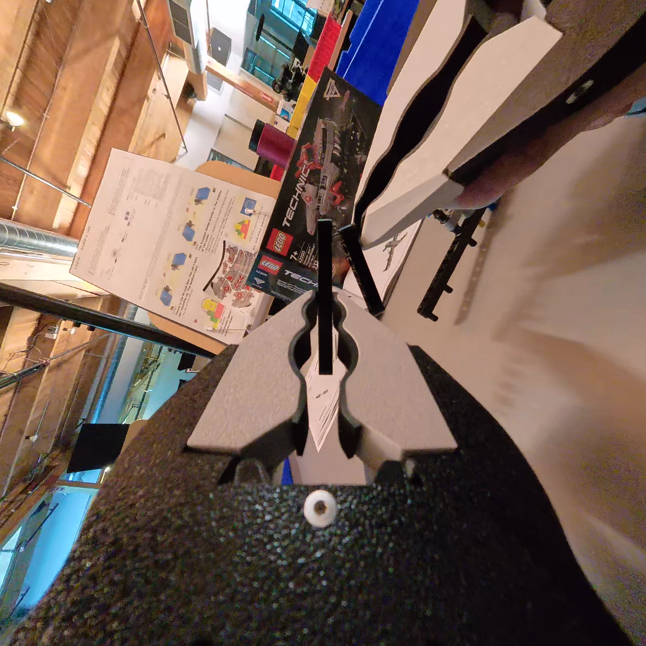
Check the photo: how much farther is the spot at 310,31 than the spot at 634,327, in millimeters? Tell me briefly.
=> About 4595 mm further away.
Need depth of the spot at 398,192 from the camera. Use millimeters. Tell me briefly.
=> 120 mm, roughly.
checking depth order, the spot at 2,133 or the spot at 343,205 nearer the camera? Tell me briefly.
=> Going with the spot at 343,205.
